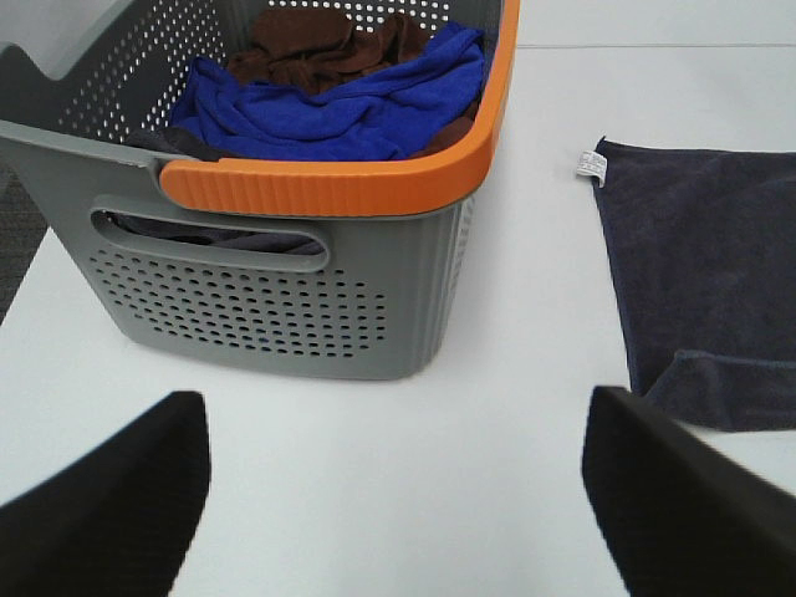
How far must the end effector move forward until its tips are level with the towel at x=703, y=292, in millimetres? 319 millimetres
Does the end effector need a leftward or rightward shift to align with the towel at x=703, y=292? right
